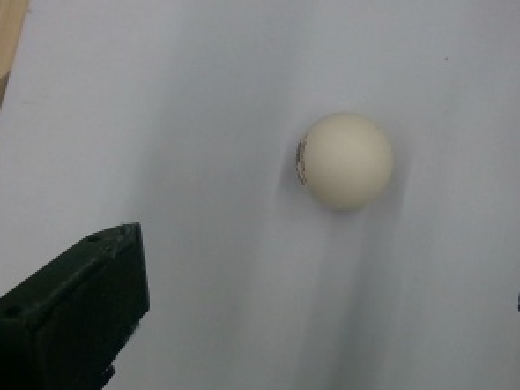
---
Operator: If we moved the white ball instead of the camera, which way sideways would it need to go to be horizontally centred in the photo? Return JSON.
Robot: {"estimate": "left"}
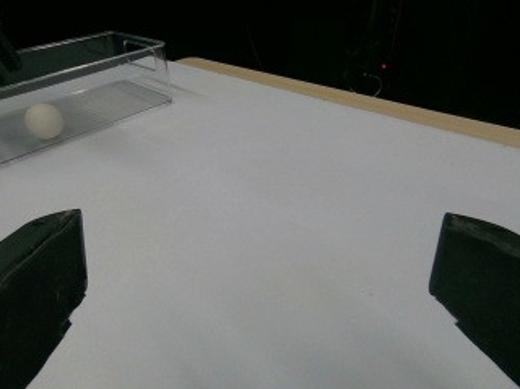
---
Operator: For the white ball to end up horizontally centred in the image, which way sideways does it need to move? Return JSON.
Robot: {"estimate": "right"}
